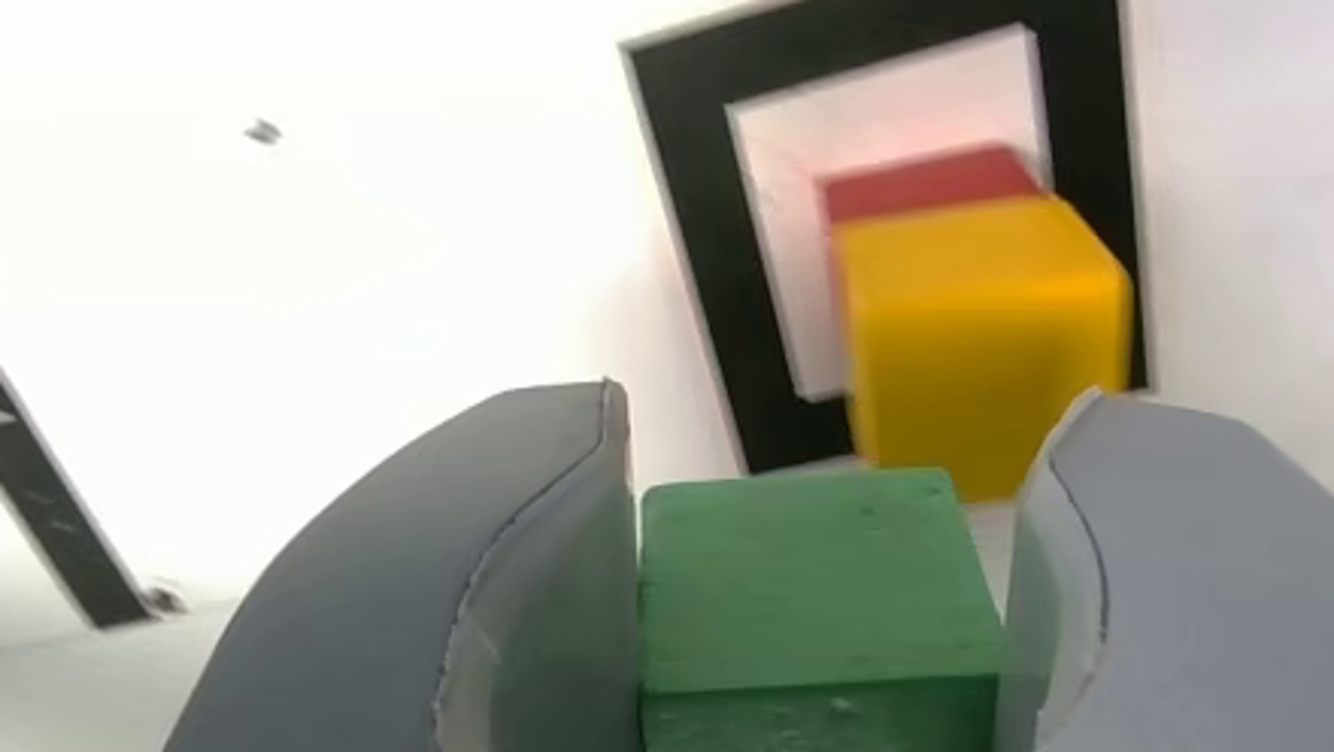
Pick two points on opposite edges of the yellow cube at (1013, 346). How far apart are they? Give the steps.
Physical size ~ 4.4 cm
Opposite edges: (853, 363), (1130, 335)
Size in the image = sqrt((1130 - 853)**2 + (363 - 335)**2) = 278 px
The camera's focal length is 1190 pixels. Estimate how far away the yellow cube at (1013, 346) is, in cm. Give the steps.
Distance = focal length * physical size / size in the image = 1190 * 4.4 / 278 = 18.8 cm
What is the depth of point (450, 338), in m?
0.278
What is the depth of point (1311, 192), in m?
0.248
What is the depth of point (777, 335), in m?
0.272
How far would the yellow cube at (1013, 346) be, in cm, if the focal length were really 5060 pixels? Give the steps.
Distance = focal length * physical size / size in the image = 5060 * 4.4 / 278 = 80.1 cm
